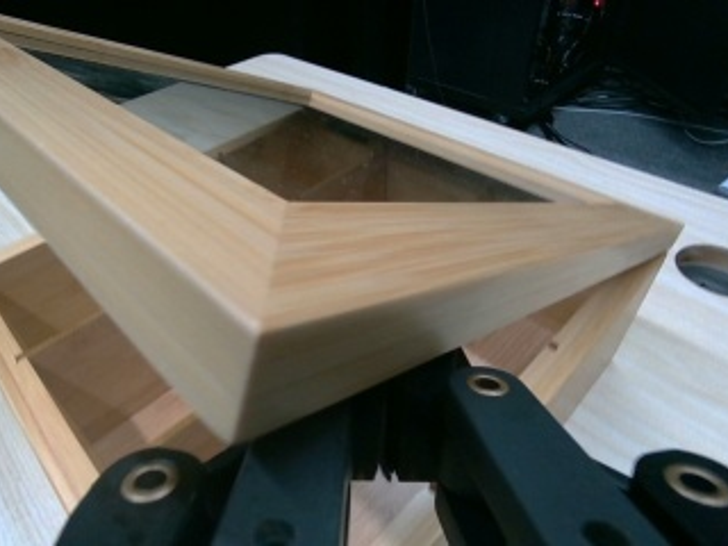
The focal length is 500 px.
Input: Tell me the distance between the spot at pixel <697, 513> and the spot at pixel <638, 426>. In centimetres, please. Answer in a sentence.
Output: The straight-line distance between the spot at pixel <697, 513> and the spot at pixel <638, 426> is 21.5 centimetres.
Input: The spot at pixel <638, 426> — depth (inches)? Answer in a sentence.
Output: The spot at pixel <638, 426> sits 9.5 inches from the camera.
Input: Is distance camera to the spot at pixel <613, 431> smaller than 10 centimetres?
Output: No
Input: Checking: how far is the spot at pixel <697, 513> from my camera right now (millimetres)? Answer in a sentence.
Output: The distance from the camera to the spot at pixel <697, 513> is 54 millimetres.
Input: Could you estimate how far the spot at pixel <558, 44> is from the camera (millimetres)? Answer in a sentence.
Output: The distance from the camera to the spot at pixel <558, 44> is 1819 millimetres.
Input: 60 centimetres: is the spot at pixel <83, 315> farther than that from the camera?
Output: No
